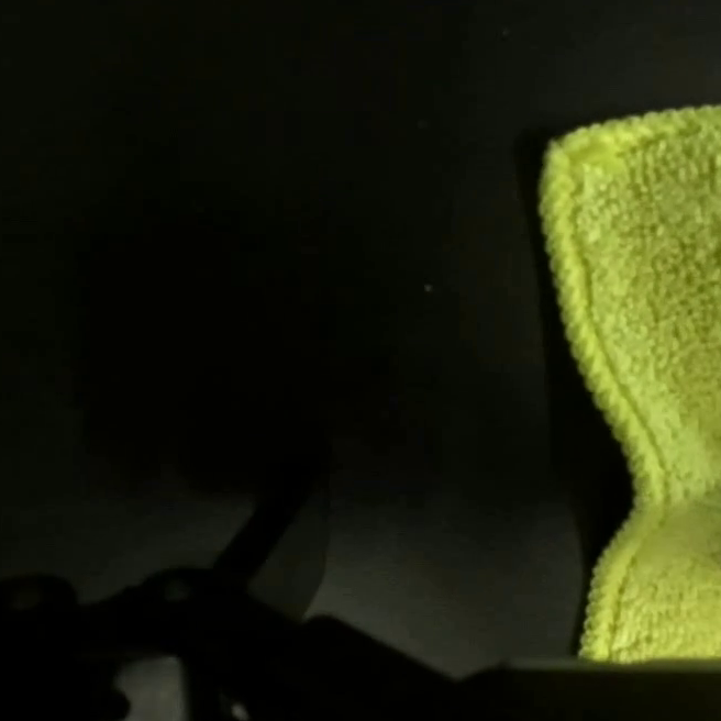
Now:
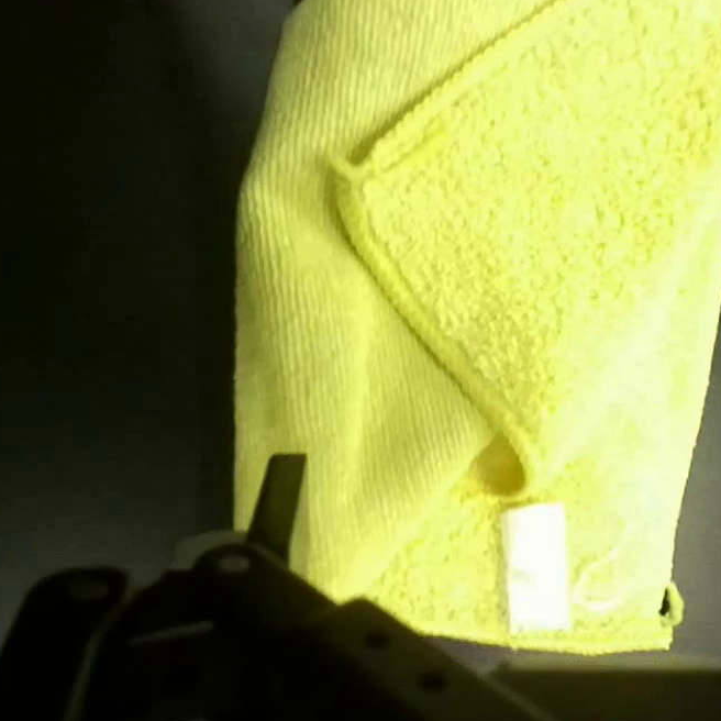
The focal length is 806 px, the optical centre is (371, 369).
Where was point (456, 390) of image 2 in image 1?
out of view
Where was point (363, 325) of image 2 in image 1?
out of view
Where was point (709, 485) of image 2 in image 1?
out of view
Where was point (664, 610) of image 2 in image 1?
out of view
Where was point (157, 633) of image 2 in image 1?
on the gripper
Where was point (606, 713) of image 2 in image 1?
on the gripper
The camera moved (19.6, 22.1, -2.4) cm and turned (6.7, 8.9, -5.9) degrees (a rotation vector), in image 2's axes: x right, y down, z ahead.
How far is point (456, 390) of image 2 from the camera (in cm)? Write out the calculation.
In image 1: out of view, so can't triangulate
Depth by eye ≈ 20.9 cm
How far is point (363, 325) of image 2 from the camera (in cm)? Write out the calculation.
In image 1: out of view, so can't triangulate
Depth by eye ≈ 20.4 cm
